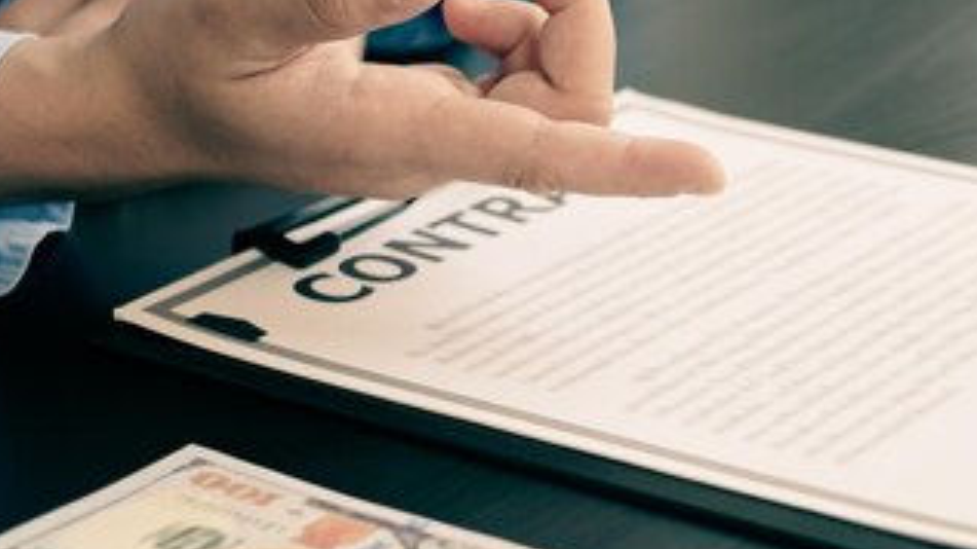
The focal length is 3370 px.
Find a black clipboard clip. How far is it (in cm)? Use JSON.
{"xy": [315, 245], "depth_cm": 89.7}
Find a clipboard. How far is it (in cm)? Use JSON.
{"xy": [830, 532], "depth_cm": 75.6}
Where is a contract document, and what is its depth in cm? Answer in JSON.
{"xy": [882, 340], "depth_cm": 83.0}
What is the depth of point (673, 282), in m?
0.870
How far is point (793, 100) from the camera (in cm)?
99.4
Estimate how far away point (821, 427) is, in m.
0.792
